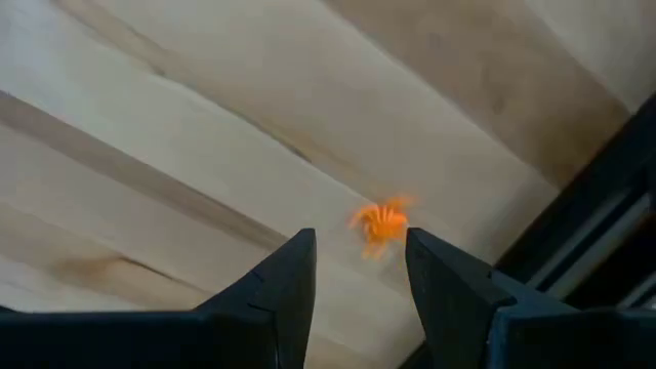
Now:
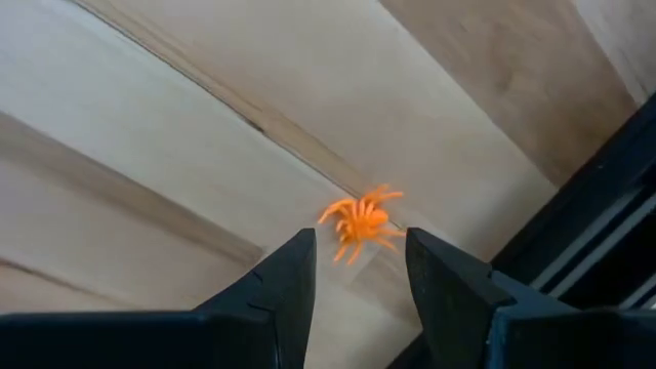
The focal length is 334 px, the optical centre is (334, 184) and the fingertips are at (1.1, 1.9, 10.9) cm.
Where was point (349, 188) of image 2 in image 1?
[372, 197]
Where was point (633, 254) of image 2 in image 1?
[635, 248]
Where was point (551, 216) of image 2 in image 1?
[555, 215]
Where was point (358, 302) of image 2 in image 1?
[386, 292]
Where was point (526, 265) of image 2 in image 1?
[529, 262]
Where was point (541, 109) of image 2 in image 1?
[535, 122]
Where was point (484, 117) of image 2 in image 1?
[484, 135]
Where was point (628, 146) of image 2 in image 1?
[620, 150]
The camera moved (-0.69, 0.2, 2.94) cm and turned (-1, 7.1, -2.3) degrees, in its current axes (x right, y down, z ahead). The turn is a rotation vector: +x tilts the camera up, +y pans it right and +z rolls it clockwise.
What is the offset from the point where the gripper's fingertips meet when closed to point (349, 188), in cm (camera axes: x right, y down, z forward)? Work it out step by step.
Match in image 1: (372, 197)
Lens distortion: small
Corrected for the turn = (372, 197) rotated by (1, -7.1, 2.3) degrees = (330, 192)
Disparity in x = 330 - 349 = -19 px
Pixels from centre = 330 - 334 = -4 px
Depth = (focal length × move right - pixels from centre × move ahead) / disparity = (334 × (-0.69) - (-4) × 2.94) / (-19) = (-230.46 - (-11.76)) / (-19) = -218.7 / (-19) = 11.5 cm
Right of the camera = (x - centre x) × depth / focal length = (349 - 334) × 11.5 / 334 = 0.5 cm
Down from the camera = (y - centre y) × depth / focal length = (188 - 184) × 11.5 / 334 = 0.1 cm
Offset = (right, down, depth) - fingertips = (0.5, 0.1, 11.5) - (1.1, 1.9, 10.9) = (-0.6, -1.8, 0.6) cm
Between the fingers? maybe
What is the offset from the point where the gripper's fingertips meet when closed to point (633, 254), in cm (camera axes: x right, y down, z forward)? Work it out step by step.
Match in image 1: (635, 248)
Lens distortion: small
Corrected for the turn = (635, 248) rotated by (1, -7.1, 2.3) degrees = (564, 246)
Disparity in x = 564 - 633 = -69 px
Pixels from centre = 564 - 334 = 230 px
Depth = (focal length × move right - pixels from centre × move ahead) / disparity = (334 × (-0.69) - 230 × 2.94) / (-69) = (-230.46 - 676.2) / (-69) = -906.66 / (-69) = 13.1 cm
Right of the camera ≈ 11.9 cm
Down from the camera ≈ 2.8 cm
Offset = (right, down, depth) - fingertips = (11.9, 2.8, 13.1) - (1.1, 1.9, 10.9) = (10.8, 0.9, 2.2) cm
Between the fingers? no
